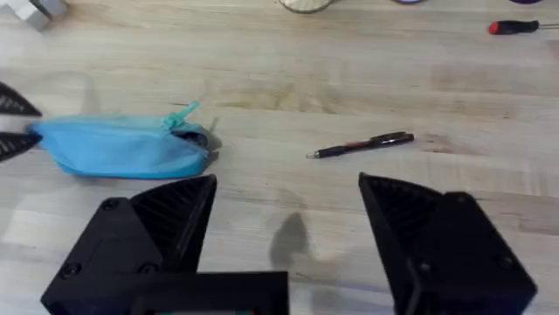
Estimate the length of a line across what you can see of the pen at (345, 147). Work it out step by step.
Actual size ~ 14.2 cm
Endpoints: (307, 154), (413, 135)
Apparent size = sqrt((413 - 307)**2 + (154 - 135)**2) = 108 px
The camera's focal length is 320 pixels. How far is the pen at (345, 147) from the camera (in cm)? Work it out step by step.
Depth = focal length * actual size / apparent size = 320 * 14.2 / 108 = 42.1 cm
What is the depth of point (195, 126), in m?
0.40
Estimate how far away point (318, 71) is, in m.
0.48
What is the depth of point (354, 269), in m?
0.39
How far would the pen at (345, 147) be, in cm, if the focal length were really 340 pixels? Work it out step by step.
Depth = focal length * actual size / apparent size = 340 * 14.2 / 108 = 44.7 cm
